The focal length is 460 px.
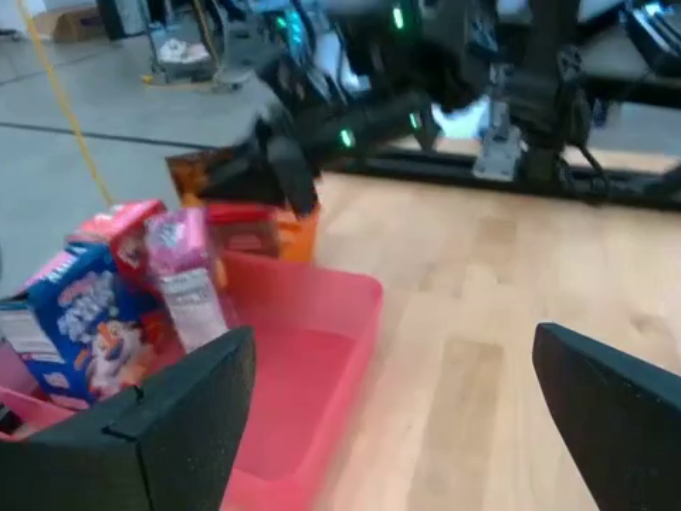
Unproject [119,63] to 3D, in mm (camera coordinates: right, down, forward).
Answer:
(-2335, -2036, 4898)

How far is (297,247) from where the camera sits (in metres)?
0.469

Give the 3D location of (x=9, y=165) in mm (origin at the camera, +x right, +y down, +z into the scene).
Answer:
(-2092, -569, 2922)

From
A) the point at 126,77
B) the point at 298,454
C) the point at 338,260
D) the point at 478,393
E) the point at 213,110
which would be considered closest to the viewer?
the point at 298,454

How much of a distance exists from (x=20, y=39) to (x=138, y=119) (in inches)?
128.77

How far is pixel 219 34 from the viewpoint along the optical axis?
430.4cm

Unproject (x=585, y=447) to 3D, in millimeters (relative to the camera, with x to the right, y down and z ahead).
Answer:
(47, 37, 86)

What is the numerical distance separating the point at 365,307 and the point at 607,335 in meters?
0.216

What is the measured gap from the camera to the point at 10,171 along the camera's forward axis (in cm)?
284.0

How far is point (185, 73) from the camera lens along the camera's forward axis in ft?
14.094

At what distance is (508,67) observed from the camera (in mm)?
533

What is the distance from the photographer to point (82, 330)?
0.319 meters

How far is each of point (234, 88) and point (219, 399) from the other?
435.4cm

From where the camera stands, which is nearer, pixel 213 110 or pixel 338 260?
pixel 338 260

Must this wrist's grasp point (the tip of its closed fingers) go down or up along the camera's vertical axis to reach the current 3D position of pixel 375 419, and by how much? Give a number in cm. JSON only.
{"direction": "down", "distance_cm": 10.4}

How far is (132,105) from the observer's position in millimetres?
3810

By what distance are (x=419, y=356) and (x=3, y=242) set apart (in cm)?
244.6

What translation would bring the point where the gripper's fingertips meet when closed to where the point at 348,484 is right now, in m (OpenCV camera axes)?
(-0.007, 0.134, 0.197)

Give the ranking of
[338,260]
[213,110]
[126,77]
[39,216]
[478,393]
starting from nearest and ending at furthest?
1. [478,393]
2. [338,260]
3. [39,216]
4. [213,110]
5. [126,77]

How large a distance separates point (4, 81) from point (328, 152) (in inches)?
210.65

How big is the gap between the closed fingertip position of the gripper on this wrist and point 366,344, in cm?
24.8

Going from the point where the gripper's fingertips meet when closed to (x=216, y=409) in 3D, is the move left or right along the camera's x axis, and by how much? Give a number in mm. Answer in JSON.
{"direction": "left", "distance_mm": 35}

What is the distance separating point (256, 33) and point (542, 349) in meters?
5.049

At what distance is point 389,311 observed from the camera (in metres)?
0.441

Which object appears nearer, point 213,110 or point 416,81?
point 416,81

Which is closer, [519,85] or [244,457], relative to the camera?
[244,457]

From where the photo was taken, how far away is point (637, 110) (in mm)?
882
